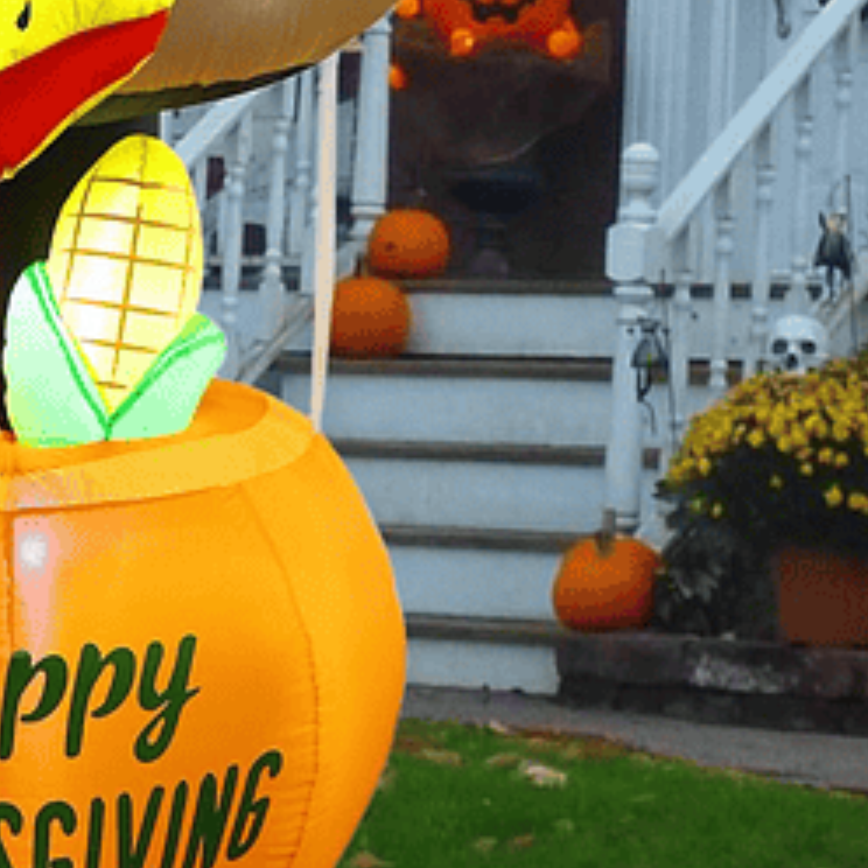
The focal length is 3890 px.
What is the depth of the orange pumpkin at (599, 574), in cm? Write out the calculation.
Edge pixels: (553, 580), (657, 580)
Actual size ≈ 23.1 cm
Size in pixels = 657 − 553 = 104 px
Depth = focal length × actual size / size in pixels = 3890 × 23.1 / 104 = 864.0 cm
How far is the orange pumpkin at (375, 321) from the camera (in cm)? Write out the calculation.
Edge pixels: (370, 275), (370, 358)
Actual size ≈ 21.0 cm
Size in pixels = 358 − 275 = 83 px
Depth = focal length × actual size / size in pixels = 3890 × 21.0 / 83 = 984.2 cm
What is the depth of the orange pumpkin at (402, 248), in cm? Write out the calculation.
Edge pixels: (366, 243), (451, 243)
Actual size ≈ 22.1 cm
Size in pixels = 451 − 366 = 85 px
Depth = focal length × actual size / size in pixels = 3890 × 22.1 / 85 = 1011.4 cm
